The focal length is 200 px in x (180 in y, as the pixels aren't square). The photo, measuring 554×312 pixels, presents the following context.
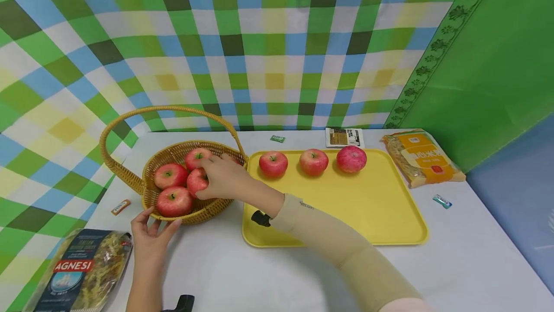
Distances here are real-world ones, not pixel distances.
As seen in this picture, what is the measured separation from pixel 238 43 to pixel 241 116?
0.253m

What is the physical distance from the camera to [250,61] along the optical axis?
539 millimetres

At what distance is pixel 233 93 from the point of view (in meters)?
0.620

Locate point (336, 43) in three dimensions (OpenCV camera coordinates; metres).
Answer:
(0.150, -0.302, 0.488)

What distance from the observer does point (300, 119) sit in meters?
0.703

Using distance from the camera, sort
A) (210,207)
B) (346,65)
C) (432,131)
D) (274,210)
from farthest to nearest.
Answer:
(432,131), (346,65), (210,207), (274,210)

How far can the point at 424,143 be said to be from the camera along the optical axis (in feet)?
1.999

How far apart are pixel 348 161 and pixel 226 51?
446 millimetres

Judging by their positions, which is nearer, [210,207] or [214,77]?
[210,207]

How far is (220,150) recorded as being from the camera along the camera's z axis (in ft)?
1.928

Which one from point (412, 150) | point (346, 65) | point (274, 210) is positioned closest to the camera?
point (274, 210)

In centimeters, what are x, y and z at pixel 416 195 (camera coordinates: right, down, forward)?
(38.4, 11.5, 54.3)

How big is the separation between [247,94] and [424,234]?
60.9 centimetres

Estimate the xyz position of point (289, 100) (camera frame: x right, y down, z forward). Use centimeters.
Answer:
(5.1, -19.5, 63.3)

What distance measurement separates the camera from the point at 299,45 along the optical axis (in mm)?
495

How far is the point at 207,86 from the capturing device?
0.605 metres

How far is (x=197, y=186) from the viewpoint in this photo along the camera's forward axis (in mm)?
412

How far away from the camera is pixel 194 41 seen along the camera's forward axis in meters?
0.502

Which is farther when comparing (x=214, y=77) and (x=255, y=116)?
(x=255, y=116)

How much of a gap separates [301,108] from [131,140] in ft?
1.874

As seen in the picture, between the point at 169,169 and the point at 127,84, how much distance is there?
0.306 m

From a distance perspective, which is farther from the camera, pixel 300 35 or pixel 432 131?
pixel 432 131

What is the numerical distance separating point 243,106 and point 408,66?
0.487 metres
